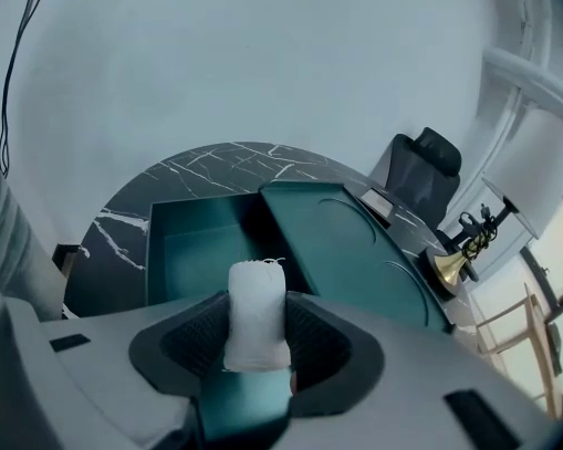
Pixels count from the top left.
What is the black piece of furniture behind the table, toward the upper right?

An office chair

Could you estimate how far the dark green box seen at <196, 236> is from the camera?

Close to 18.2 centimeters.

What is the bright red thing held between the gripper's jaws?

It's white, not red.

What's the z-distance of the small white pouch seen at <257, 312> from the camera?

It's about 10.1 centimeters away.

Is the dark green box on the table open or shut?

Open

